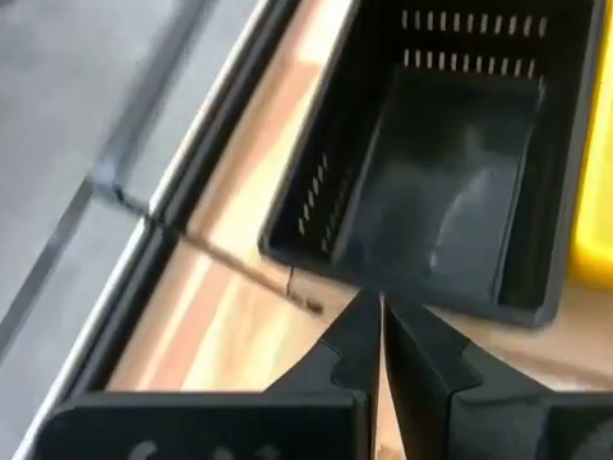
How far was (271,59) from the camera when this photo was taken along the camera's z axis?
0.346 meters

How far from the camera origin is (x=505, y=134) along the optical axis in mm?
233

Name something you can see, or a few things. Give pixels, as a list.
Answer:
- black basket (443, 192)

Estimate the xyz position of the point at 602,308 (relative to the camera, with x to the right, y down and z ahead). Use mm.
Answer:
(163, 43, 212)

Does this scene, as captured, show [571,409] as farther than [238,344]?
No

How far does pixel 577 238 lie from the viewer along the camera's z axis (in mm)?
134

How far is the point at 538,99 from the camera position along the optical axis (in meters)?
0.233

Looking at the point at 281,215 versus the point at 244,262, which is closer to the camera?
the point at 281,215

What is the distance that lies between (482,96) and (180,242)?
0.228 meters

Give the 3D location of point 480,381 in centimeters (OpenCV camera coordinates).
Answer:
(2.6, 2.2, 5.8)

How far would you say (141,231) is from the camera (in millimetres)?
310

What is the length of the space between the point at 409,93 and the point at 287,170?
0.121m

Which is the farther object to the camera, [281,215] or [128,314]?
[128,314]

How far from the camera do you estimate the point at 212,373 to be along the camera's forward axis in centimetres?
26.8

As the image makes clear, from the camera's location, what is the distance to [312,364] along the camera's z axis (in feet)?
0.215

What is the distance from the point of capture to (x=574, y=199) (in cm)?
14.1

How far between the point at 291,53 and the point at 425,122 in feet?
0.493

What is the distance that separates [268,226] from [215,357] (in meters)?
0.131
